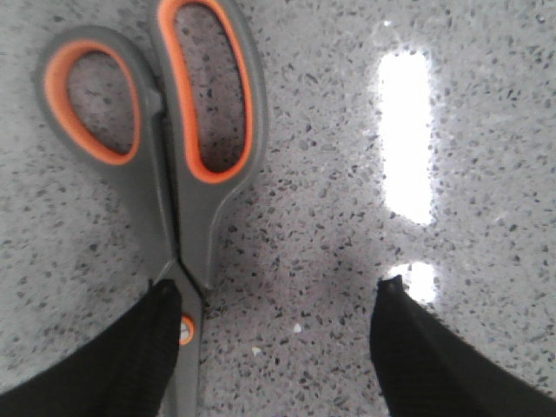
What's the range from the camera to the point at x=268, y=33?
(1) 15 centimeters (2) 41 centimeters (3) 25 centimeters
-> 1
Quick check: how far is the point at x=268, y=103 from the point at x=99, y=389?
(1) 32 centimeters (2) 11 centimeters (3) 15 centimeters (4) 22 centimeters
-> 2
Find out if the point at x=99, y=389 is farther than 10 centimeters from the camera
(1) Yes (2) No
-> 2
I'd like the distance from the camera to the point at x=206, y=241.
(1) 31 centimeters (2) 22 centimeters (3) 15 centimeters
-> 3
